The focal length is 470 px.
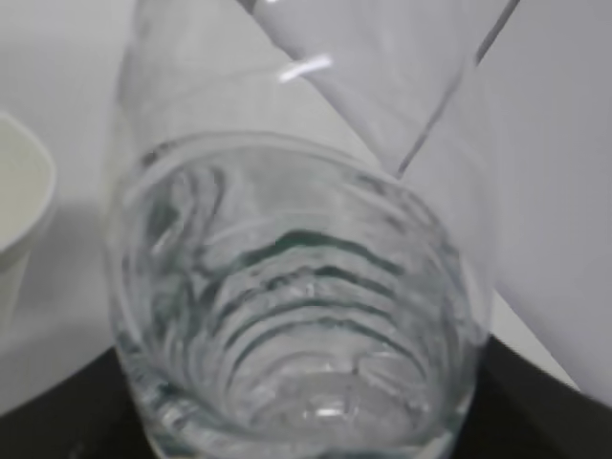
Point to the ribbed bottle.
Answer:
(297, 288)

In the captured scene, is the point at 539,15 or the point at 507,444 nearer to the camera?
the point at 507,444

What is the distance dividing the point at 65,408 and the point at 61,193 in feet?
0.896

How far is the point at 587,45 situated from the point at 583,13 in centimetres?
2.2

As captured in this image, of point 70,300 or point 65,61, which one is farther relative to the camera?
point 65,61

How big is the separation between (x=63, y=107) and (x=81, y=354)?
0.723 ft

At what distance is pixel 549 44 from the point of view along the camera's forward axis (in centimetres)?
35.8

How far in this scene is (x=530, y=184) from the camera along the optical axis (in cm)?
38.3

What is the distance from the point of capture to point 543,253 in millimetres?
380

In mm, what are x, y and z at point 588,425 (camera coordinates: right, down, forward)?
(37, 28, 63)

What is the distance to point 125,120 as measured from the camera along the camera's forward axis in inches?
15.04

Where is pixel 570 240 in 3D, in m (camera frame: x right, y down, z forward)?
(0.201, 0.022, 0.363)

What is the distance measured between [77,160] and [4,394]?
0.176 m

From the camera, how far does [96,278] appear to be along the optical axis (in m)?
0.270

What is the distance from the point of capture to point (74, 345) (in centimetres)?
23.7

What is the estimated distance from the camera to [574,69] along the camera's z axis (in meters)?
0.346

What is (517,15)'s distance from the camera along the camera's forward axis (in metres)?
0.375

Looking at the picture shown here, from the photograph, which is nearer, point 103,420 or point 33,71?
point 103,420
